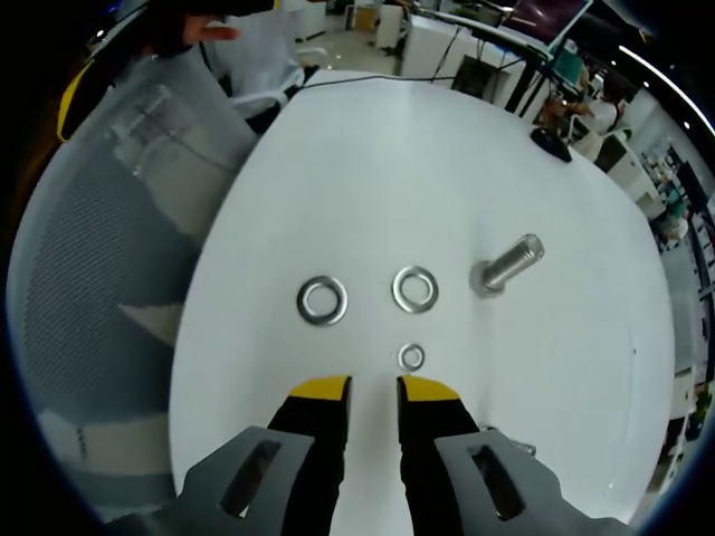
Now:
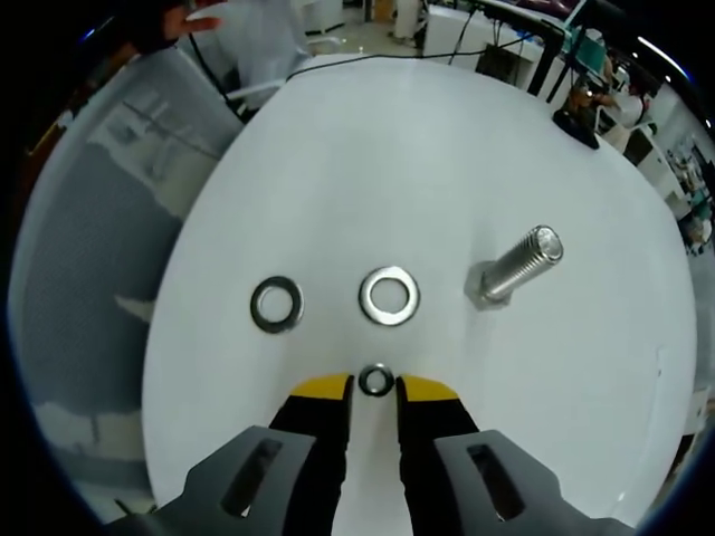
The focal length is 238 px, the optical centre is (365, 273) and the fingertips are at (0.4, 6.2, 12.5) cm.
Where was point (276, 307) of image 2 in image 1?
[322, 302]
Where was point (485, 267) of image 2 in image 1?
[485, 264]
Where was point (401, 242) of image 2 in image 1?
[410, 244]
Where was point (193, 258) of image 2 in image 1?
[226, 260]
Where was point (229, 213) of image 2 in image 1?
[259, 220]
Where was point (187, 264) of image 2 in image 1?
[218, 266]
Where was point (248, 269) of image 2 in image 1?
[283, 270]
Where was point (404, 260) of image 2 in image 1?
[417, 260]
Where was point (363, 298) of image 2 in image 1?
[395, 292]
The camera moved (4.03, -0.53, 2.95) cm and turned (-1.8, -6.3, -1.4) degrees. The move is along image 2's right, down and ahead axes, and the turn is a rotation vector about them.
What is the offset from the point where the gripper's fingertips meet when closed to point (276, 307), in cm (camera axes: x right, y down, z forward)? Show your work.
Match in image 1: (322, 302)
Lens distortion: small
Corrected for the turn = (322, 302) rotated by (1.8, 6.3, 1.4) degrees = (348, 293)
Disparity in x = 348 - 276 = 72 px
Pixels from centre = 348 - 365 = -17 px
Depth = (focal length * move right - pixels from centre * move ahead) / disparity = (238 * 4.03 - (-17) * 2.95) / 72 = (959.14 - (-50.15)) / 72 = 1009.29 / 72 = 14.0 cm
Right of the camera ~ -5.6 cm
Down from the camera ~ 2.1 cm
From the fingertips = (right, down, depth) - fingertips = (-5.6, 2.1, 14.0) - (0.4, 6.2, 12.5) = (-6.0, -4.1, 1.5) cm
Between the fingers? no
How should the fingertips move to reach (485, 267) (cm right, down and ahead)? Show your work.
Match in image 1: (485, 264)
Lens distortion: too large to triangulate
Depth ~ 14.2 cm
Right of the camera ~ 7.9 cm
Down from the camera ~ -0.4 cm
From the fingertips = (right, down, depth) - fingertips = (7.9, -0.4, 14.2) - (0.4, 6.2, 12.5) = (7.5, -6.6, 1.7) cm
Between the fingers? no
